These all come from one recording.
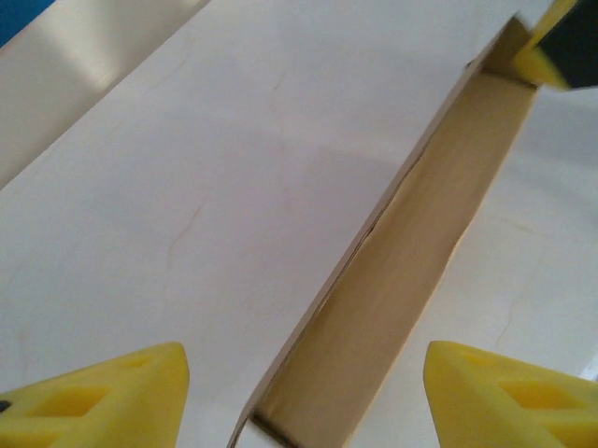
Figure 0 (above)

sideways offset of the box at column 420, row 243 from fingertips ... right: 2.8 inches
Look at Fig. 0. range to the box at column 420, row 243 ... 8.8 inches
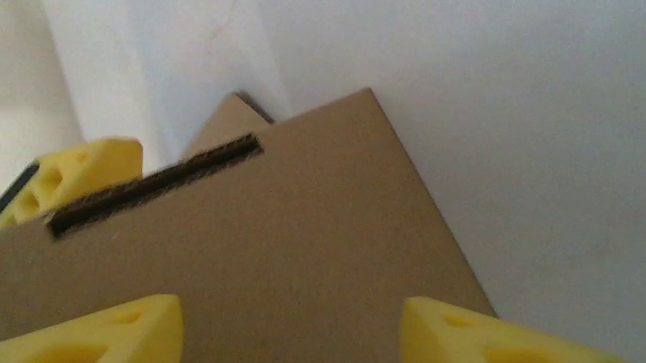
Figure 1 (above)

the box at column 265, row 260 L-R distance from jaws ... left: 0.3 inches
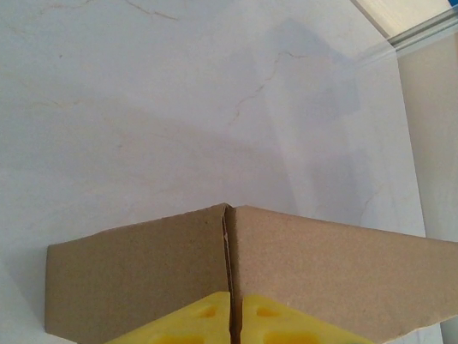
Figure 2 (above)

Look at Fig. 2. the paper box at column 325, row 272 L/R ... right
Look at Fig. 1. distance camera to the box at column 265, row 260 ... 4.7 inches
